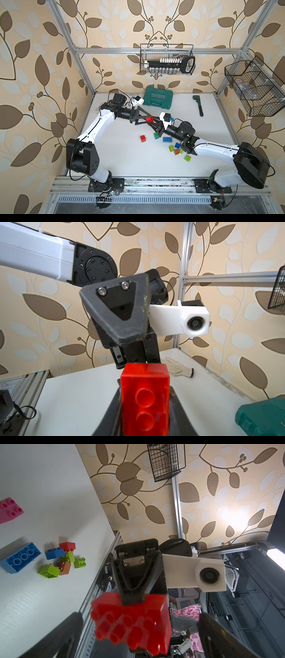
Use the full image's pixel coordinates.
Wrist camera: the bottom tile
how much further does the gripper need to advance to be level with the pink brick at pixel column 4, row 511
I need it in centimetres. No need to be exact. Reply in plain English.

The remaining forward travel before the fingers are even with the pink brick at pixel column 4, row 511 is 17 centimetres.

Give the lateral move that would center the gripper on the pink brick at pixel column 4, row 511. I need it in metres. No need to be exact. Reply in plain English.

The off-center distance of the pink brick at pixel column 4, row 511 from the gripper centerline is 0.25 metres to the left.

